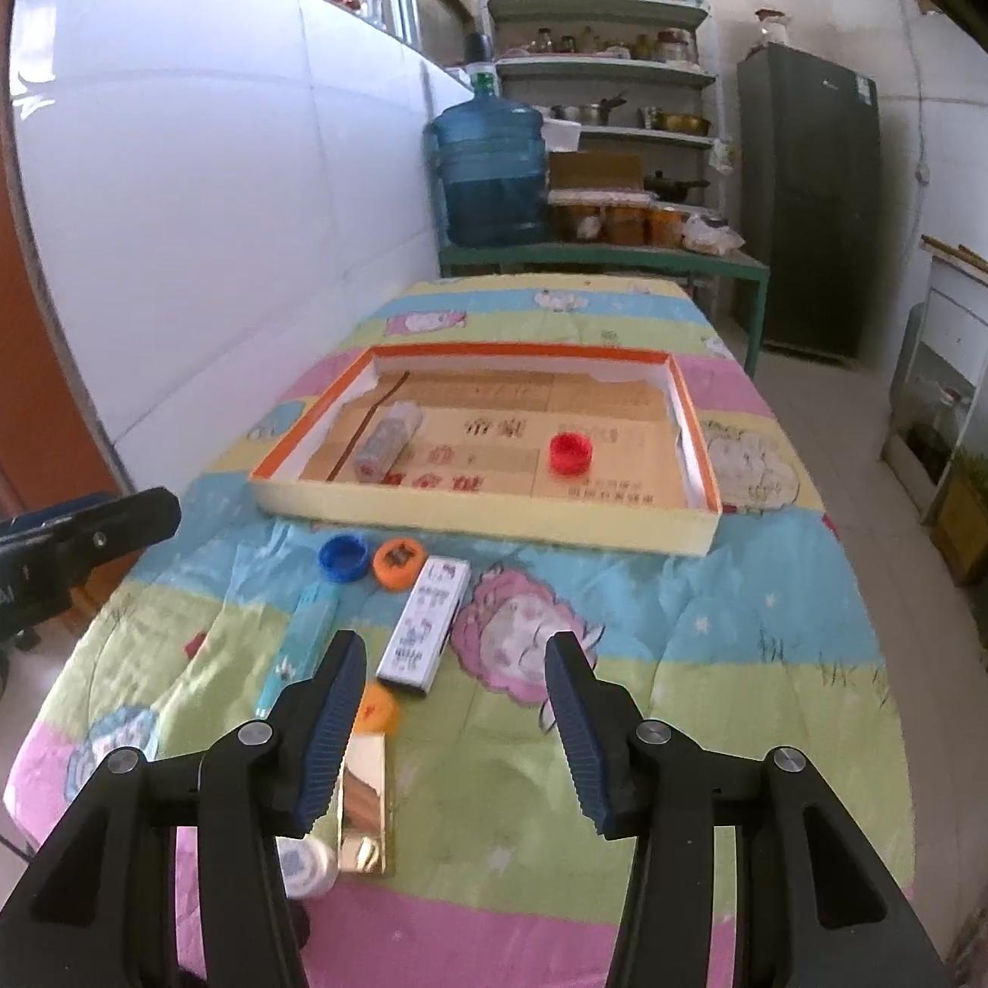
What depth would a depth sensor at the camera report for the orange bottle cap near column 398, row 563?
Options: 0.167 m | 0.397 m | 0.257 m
0.257 m
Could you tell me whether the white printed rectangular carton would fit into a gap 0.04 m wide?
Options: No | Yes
Yes
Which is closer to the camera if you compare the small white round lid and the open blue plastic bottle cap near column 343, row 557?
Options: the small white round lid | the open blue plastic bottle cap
the small white round lid
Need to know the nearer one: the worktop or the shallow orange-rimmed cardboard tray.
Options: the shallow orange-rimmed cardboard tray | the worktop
the worktop
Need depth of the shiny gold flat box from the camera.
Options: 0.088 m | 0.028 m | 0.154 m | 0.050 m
0.154 m
